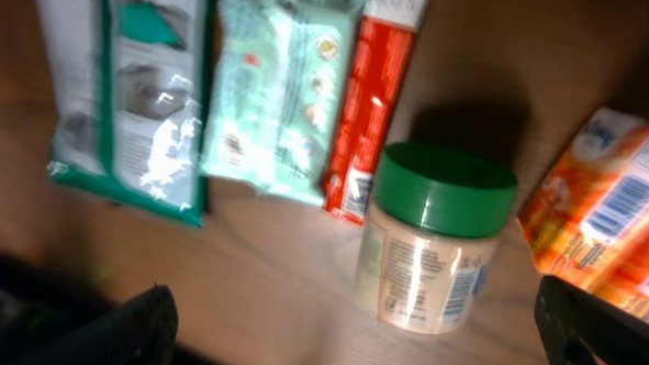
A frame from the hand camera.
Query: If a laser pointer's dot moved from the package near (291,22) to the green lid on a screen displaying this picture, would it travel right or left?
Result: right
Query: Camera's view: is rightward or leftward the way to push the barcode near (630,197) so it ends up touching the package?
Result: leftward
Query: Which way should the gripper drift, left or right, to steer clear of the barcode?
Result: left
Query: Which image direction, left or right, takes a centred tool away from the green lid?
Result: left
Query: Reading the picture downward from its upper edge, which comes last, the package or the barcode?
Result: the barcode
